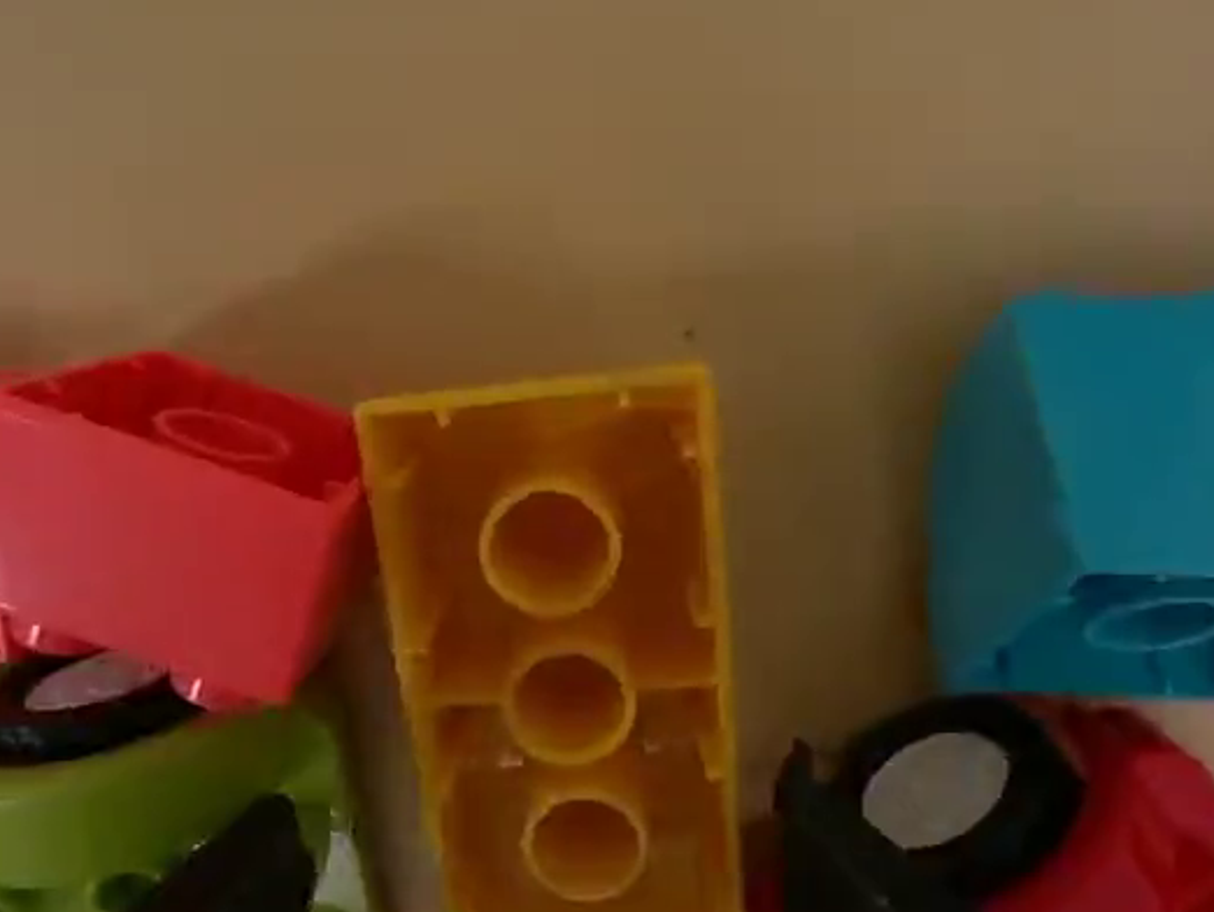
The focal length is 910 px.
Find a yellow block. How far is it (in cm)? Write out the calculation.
Location: (577, 685)
Edges: (403, 690), (730, 668)
Span in the image = sqrt((730 - 403)^2 + (690 - 668)^2) = 328 px
True span: about 3.2 cm
Depth = focal length * true span / span in the image = 910 * 3.2 / 328 = 8.9 cm
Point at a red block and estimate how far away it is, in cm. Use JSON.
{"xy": [161, 524], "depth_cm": 7.7}
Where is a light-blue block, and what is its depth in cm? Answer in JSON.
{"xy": [1136, 492], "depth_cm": 7.7}
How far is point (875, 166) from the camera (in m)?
0.096
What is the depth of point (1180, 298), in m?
0.088
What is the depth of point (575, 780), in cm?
9.2
